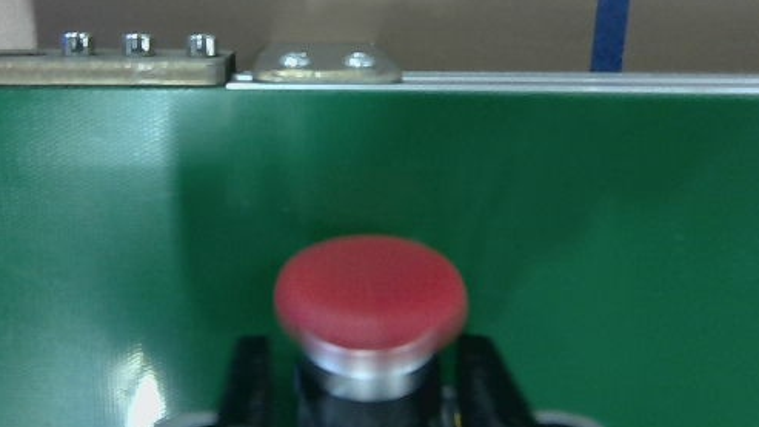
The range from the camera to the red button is 14.2 centimeters.
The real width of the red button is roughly 3.9 centimeters.
